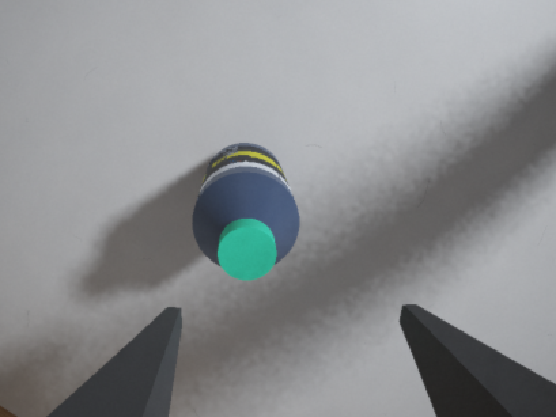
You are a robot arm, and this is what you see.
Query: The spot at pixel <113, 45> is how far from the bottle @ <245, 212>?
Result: About 189 mm
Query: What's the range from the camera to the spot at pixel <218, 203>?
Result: About 241 mm
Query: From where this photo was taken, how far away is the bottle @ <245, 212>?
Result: About 233 mm
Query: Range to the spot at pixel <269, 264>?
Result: About 222 mm
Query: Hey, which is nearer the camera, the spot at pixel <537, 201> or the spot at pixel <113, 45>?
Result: The spot at pixel <113, 45>
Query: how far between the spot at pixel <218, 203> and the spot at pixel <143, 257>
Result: About 160 mm
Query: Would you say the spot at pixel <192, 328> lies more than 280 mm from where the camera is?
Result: Yep
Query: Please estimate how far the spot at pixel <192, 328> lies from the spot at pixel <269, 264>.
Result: About 208 mm
